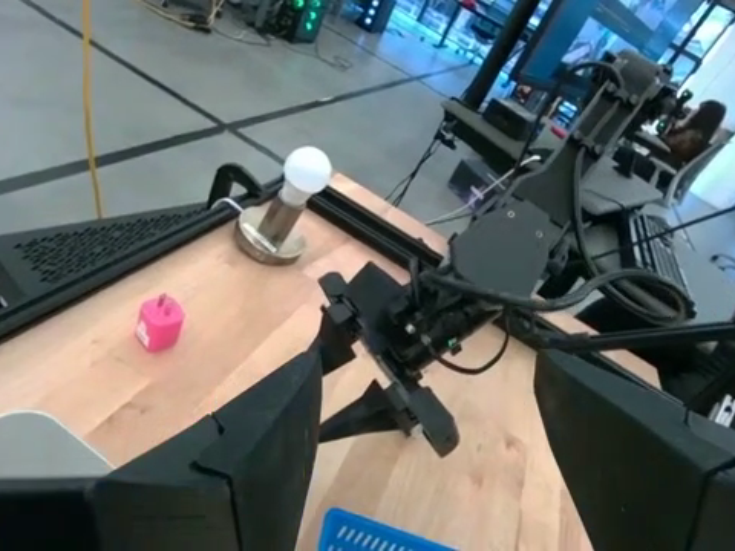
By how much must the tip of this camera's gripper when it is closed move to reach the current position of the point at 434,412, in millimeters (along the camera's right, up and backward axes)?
(34, -76, -236)

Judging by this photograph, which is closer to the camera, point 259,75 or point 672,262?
point 672,262

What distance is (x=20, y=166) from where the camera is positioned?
191.3cm

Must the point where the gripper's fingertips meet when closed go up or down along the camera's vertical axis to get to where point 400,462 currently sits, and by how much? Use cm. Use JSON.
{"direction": "down", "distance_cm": 16.9}

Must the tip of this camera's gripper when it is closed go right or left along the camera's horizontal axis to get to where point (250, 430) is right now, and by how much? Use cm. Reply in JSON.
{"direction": "left", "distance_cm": 2.9}

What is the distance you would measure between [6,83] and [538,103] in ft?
7.786

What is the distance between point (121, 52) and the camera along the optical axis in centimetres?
305.0

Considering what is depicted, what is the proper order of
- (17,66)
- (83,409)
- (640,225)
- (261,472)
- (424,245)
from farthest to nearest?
(17,66) > (640,225) > (424,245) > (83,409) > (261,472)

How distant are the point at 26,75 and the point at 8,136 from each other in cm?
58.9

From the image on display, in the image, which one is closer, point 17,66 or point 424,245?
point 424,245

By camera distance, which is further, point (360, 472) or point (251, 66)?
point (251, 66)

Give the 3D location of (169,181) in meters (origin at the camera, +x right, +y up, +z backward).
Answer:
(-0.886, 0.421, -2.243)

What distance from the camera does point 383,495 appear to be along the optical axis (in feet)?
1.512

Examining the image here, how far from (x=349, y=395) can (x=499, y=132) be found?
32.97 inches

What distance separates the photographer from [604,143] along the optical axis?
1.435ft

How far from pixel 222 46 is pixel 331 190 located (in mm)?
3571

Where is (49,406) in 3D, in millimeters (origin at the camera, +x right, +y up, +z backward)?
(-252, -104, -396)

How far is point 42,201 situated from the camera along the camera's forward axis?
181.8 cm

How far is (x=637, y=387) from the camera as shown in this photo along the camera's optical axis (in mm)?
83

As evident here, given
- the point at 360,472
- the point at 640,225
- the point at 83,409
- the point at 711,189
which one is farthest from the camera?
the point at 711,189

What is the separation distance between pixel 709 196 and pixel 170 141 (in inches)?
191.60

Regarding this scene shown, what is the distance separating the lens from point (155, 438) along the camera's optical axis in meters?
0.412

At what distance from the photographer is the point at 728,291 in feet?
3.885

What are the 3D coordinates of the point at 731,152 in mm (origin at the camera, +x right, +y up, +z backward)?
(3417, 1157, -4532)

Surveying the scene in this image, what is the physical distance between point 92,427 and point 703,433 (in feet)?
1.432

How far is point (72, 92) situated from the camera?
2.451 metres

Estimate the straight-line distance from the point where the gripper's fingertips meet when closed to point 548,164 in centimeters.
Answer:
37.5
